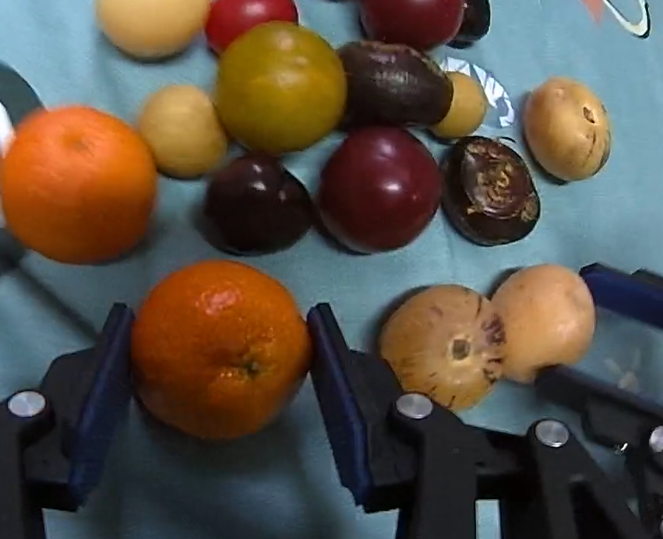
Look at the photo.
<question>Of the surface at (x=148, y=142) and the surface at (x=585, y=24), which has the smaller depth?</question>
<answer>the surface at (x=148, y=142)</answer>
<question>Which is the more faraway one, the surface at (x=294, y=463) or the surface at (x=515, y=195)?</question>
<answer>the surface at (x=515, y=195)</answer>
<question>Give me the range from the camera to the surface at (x=398, y=1). Roughly is fine.</question>
<answer>about 6 in</answer>
<question>In this picture, how far from the camera is the surface at (x=82, y=403)? Roughly is fine.</question>
<answer>about 3 in</answer>
<question>Range to the surface at (x=531, y=317)? Roughly is fine.</question>
<answer>about 6 in</answer>
<question>How far is the surface at (x=398, y=1) away from the surface at (x=531, y=317)? Roughly is fine.</question>
<answer>about 5 in</answer>
